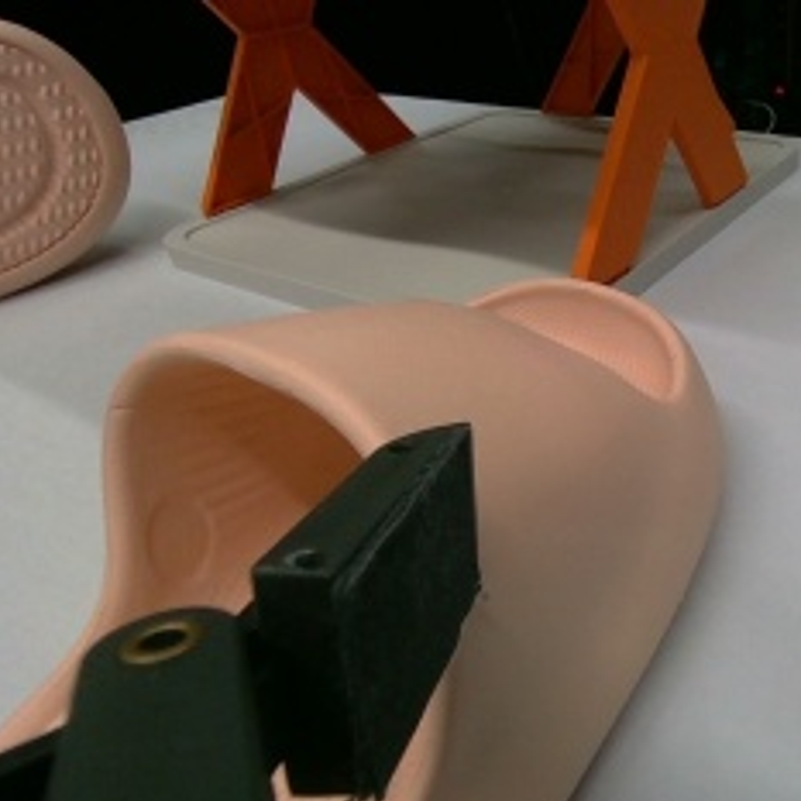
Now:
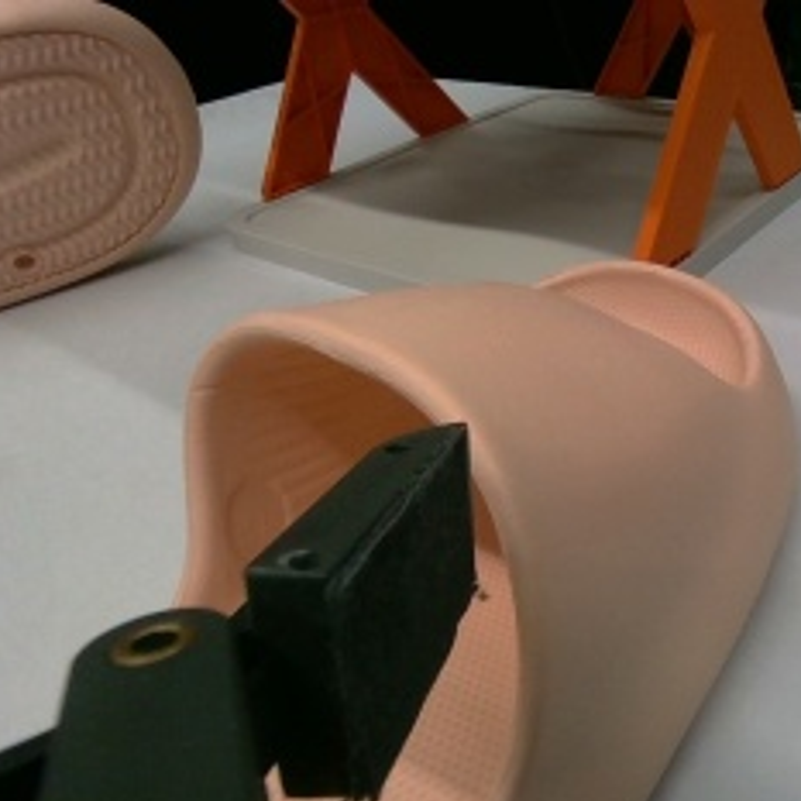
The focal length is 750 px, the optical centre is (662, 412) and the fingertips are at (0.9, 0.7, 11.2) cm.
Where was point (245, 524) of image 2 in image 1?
[168, 543]
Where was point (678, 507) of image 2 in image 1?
[598, 517]
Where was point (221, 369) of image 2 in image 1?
[139, 389]
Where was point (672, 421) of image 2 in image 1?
[591, 434]
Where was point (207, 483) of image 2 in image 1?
[126, 503]
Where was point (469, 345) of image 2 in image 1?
[390, 364]
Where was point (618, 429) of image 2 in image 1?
[536, 444]
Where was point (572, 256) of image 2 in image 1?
[513, 272]
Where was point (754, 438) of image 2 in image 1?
[679, 450]
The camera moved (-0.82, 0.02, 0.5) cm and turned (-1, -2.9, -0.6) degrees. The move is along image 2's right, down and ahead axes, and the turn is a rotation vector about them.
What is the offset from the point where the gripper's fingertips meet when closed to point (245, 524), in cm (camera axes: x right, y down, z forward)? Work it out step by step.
Same point in image 1: (168, 543)
Lens distortion: small, but there's too little parallax to triangulate reliably
Estimated depth ≈ 14.5 cm
Right of the camera = (x - centre x) · depth / focal length = (245 - 662) · 14.5 / 750 = -8.1 cm
Down from the camera = (y - centre y) · depth / focal length = (524 - 412) · 14.5 / 750 = 2.2 cm
From the fingertips = (right, down, depth) - fingertips = (-8.1, 2.2, 14.5) - (0.9, 0.7, 11.2) = (-9.0, 1.5, 3.3) cm
Between the fingers? no
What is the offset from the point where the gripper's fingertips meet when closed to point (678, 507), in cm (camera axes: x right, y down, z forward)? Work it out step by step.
Same point in image 1: (598, 517)
Lens distortion: small
Corrected for the turn = (598, 517) rotated by (1, 2.9, 0.6) degrees = (635, 503)
Parallax in x = 635 - 678 = -43 px
Pixels from centre = 635 - 662 = -27 px
Depth = (focal length · move right - pixels from centre · move ahead) / parallax = (750 · (-0.82) - (-27) · 0.5) / (-43) = (-615 - (-13.5)) / (-43) = -601.5 / (-43) = 14.0 cm
Right of the camera = (x - centre x) · depth / focal length = (678 - 662) · 14.0 / 750 = 0.3 cm
Down from the camera = (y - centre y) · depth / focal length = (507 - 412) · 14.0 / 750 = 1.8 cm
From the fingertips = (right, down, depth) - fingertips = (0.3, 1.8, 14.0) - (0.9, 0.7, 11.2) = (-0.6, 1.1, 2.8) cm
Between the fingers? no
